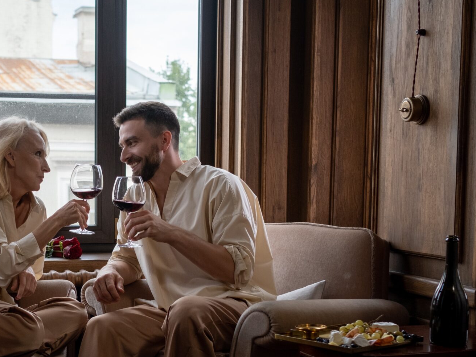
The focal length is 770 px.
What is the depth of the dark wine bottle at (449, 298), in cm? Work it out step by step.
Edges: (449, 235), (449, 347)
True size ≈ 29.8 cm
Size in pixels = 347 - 235 = 112 px
Distance from the camera = focal length · true size / size in pixels = 770 · 29.8 / 112 = 204.9 cm
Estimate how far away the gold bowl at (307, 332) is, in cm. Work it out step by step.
Edges: (292, 328), (325, 330)
True size ≈ 9.1 cm
Size in pixels = √((325 - 292)² + (330 - 328)²) = 33 px
Distance from the camera = focal length · true size / size in pixels = 770 · 9.1 / 33 = 212.3 cm
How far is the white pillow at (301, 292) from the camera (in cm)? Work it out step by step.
Edges: (276, 300), (325, 284)
True size ≈ 17.8 cm
Size in pixels = √((325 - 276)² + (300 - 284)²) = 52 px
Distance from the camera = focal length · true size / size in pixels = 770 · 17.8 / 52 = 263.6 cm
